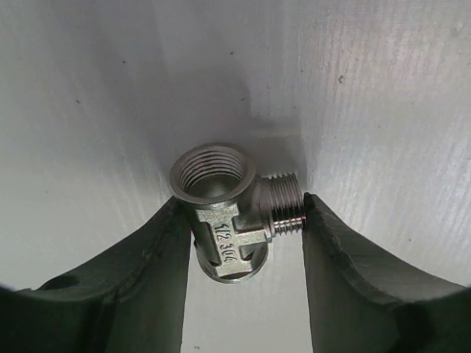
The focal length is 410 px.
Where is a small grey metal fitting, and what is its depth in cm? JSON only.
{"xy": [246, 206], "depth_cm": 12.5}
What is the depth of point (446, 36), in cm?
11.5
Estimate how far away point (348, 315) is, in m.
0.08
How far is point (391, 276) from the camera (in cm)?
7.6
